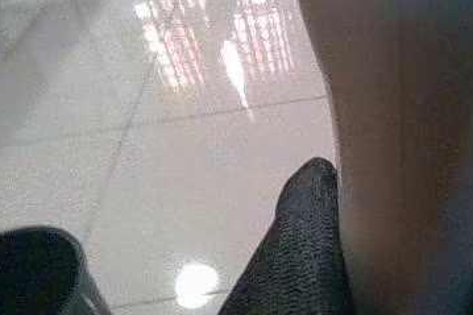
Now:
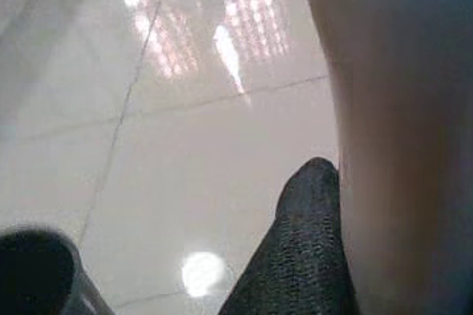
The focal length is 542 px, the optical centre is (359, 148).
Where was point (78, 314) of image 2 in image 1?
[78, 310]
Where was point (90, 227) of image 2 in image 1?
[92, 231]
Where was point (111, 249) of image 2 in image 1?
[111, 252]
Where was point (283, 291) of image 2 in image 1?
on the gripper
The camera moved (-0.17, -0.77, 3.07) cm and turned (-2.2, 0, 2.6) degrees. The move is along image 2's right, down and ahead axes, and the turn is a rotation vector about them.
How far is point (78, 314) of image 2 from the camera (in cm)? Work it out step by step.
In image 1: (78, 310)
Lens distortion: small
With the camera's turn undone = (78, 310) rotated by (2.2, 0, -2.6) degrees = (88, 300)
Parallax in y = 300 − 314 = -14 px
Pixels from centre = 300 − 148 = 152 px
Depth = (focal length × move down − pixels from centre × move ahead) ÷ parallax = (542 × (-0.77) − 152 × 3.07) ÷ (-14) = (-417.34 − 466.64) ÷ (-14) = -883.98 ÷ (-14) = 63.1 cm
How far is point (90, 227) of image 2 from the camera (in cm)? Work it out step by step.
In image 1: (92, 231)
Lens distortion: small
With the camera's turn undone = (92, 231) rotated by (2.2, 0, -2.6) degrees = (97, 222)
Parallax in x = 97 − 90 = 7 px, too small to triangulate
Depth by eye ≈ 96.7 cm
